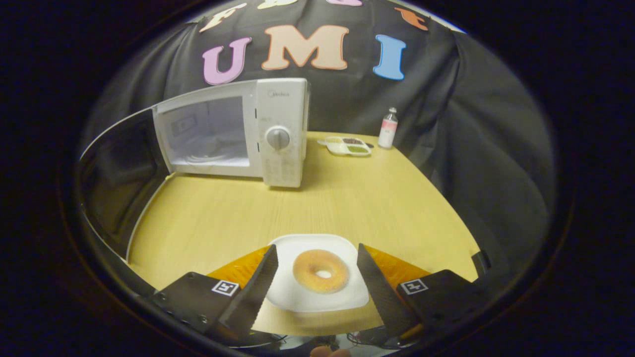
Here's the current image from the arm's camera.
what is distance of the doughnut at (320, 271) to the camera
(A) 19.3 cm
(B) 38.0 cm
A
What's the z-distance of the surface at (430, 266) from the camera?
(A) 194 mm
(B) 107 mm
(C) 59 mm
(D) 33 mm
A
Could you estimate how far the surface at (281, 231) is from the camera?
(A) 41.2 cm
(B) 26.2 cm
B
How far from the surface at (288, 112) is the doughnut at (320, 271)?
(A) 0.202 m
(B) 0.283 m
B
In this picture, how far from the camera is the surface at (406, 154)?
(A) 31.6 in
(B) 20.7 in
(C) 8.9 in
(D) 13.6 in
A
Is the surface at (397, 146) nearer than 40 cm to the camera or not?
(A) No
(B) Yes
A
